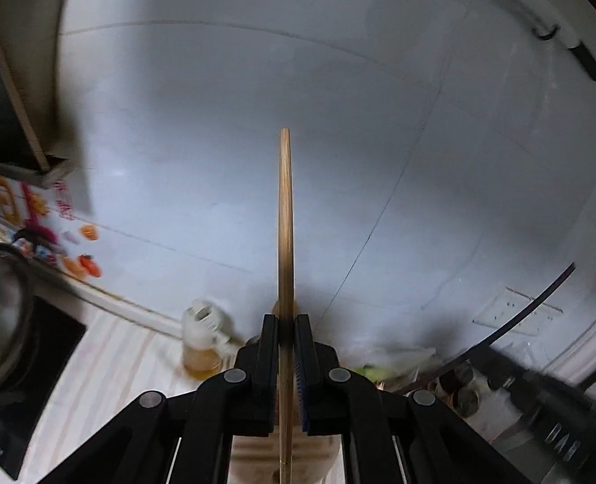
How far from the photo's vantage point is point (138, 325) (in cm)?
45.8

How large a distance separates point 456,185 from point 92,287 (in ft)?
2.093

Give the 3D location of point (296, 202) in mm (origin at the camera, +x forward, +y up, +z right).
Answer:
(292, 43, -1)

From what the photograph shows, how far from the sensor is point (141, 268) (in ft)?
1.263

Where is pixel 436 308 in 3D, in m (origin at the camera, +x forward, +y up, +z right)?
(0.374, -0.099, 0.213)

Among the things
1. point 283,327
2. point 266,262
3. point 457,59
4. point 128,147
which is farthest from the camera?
point 266,262

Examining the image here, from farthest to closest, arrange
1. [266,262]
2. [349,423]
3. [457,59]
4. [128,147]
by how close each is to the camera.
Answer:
[266,262]
[128,147]
[457,59]
[349,423]

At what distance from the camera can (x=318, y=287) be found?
367 mm

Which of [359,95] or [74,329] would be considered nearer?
[359,95]

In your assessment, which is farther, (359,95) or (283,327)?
(359,95)

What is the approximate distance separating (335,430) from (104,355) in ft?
1.674

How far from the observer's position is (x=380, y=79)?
20.5 centimetres

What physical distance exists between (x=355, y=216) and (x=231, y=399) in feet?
0.833

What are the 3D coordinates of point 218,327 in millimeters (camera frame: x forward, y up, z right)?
(351, -117, -108)

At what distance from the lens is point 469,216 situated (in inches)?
10.92

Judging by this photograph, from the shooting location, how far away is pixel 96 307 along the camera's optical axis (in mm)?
449

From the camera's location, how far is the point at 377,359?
412 millimetres

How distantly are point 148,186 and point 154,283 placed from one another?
0.183 m

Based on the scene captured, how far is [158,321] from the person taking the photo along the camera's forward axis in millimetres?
452

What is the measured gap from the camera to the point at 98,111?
232 millimetres

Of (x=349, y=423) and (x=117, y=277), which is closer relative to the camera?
(x=349, y=423)

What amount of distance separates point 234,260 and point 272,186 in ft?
0.401

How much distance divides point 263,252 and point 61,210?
35.5cm
